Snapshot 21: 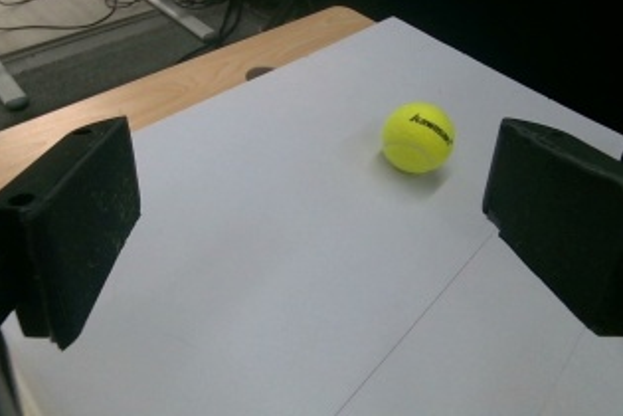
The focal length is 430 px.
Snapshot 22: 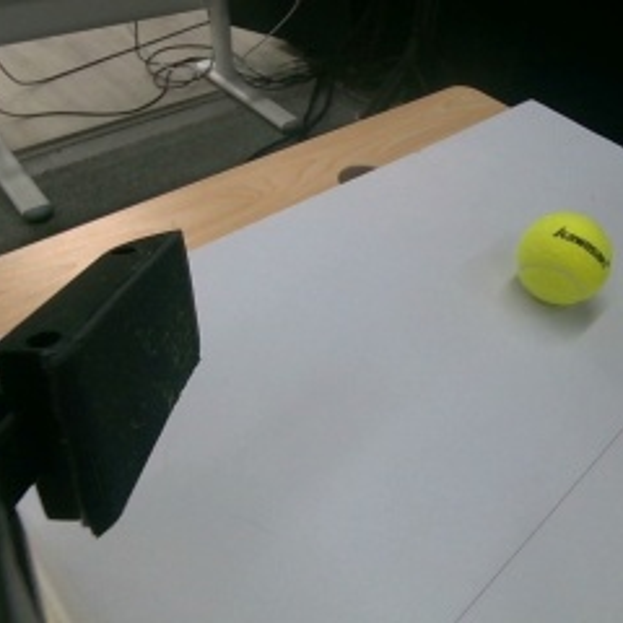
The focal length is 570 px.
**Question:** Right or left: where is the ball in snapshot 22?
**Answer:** Right.

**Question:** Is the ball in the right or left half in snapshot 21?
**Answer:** Right.

